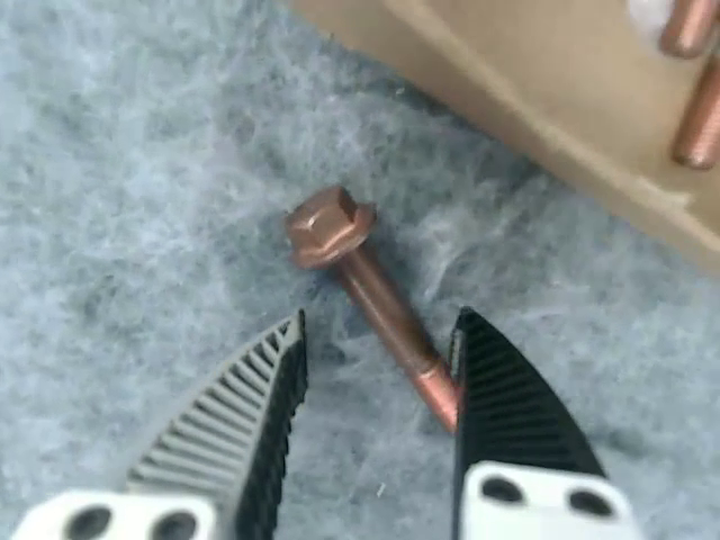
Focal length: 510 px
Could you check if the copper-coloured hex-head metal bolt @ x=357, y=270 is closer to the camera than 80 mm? no
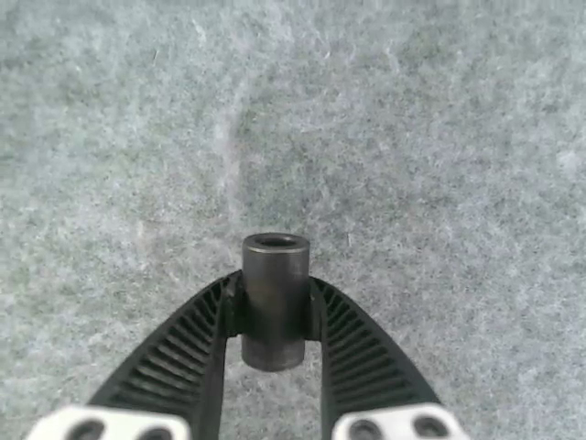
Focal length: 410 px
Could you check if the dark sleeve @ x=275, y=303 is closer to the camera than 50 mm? no
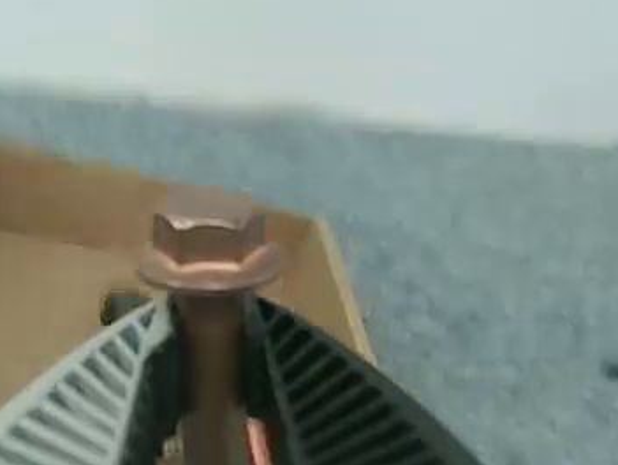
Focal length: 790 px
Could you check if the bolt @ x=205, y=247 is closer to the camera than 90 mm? no
